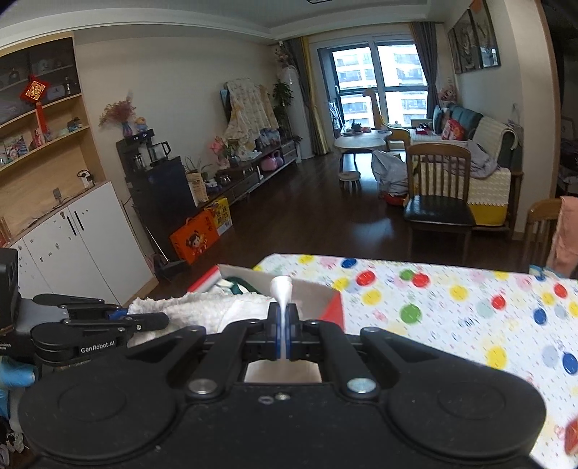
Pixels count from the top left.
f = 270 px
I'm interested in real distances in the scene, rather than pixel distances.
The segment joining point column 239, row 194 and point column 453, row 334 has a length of 2.92 meters.
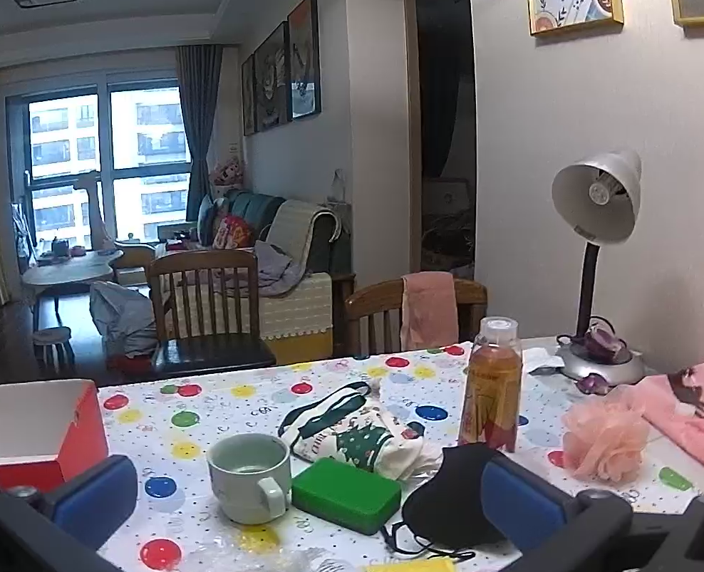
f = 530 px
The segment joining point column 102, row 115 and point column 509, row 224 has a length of 4.57 meters.
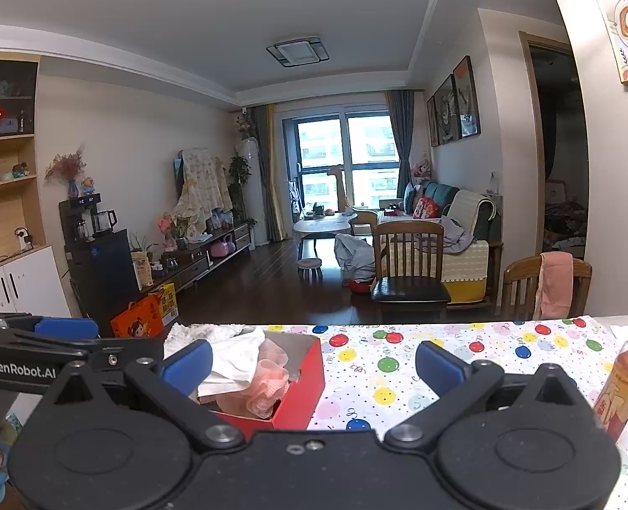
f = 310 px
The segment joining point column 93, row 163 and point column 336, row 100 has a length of 3.73 meters.
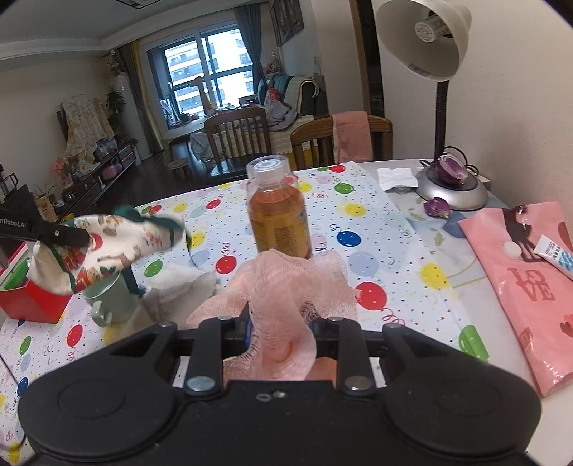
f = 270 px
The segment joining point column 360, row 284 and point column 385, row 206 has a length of 0.20 meters.
